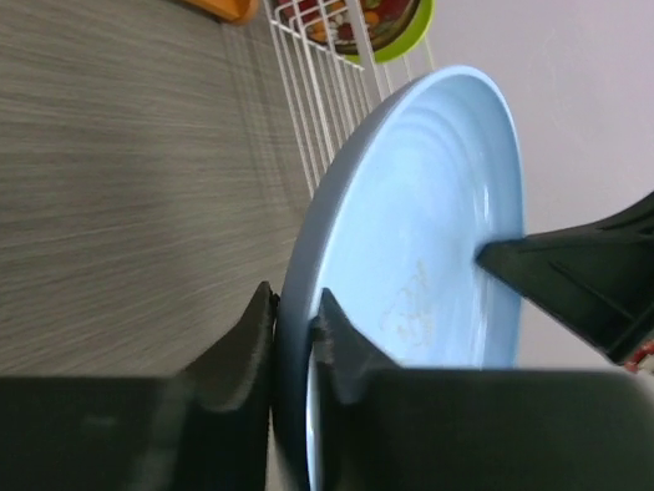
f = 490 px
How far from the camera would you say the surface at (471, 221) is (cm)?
24.9 cm
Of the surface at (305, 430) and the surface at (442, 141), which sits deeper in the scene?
the surface at (442, 141)
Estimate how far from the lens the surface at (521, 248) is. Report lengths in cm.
25.9 cm
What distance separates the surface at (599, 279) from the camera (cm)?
25.8 cm
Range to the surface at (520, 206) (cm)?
26.1 cm
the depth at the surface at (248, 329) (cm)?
10.5 cm
